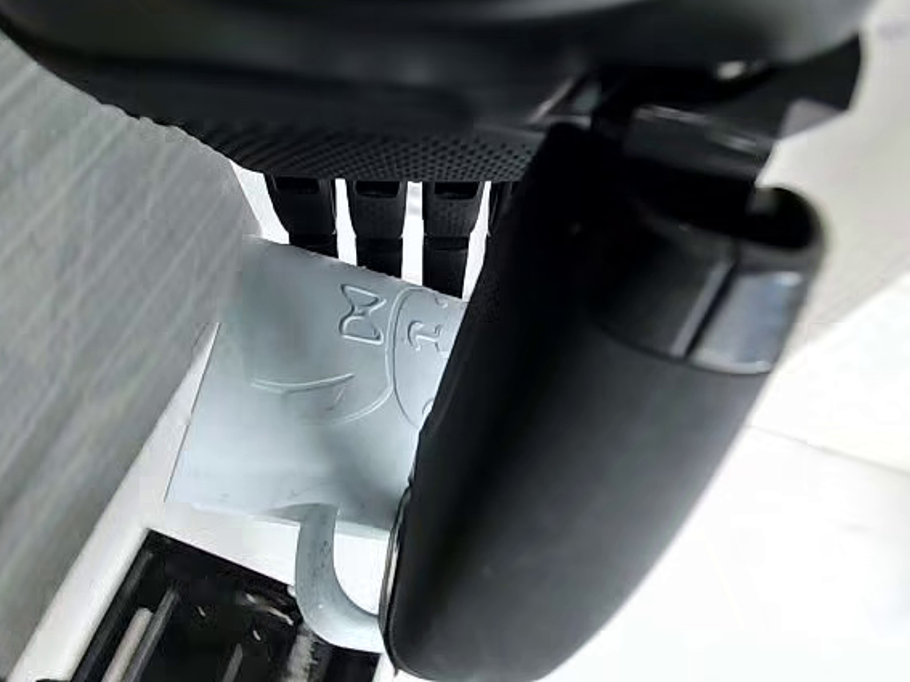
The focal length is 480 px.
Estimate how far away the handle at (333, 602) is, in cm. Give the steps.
Actual span ~ 2.7 cm
Opposite edges: (302, 520), (351, 648)
Span in the image = sqrt((351 - 302)**2 + (648 - 520)**2) = 137 px
Depth = focal length * actual span / span in the image = 480 * 2.7 / 137 = 9.5 cm
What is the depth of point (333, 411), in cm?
10.8
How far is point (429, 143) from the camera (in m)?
0.076
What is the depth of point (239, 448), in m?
0.105
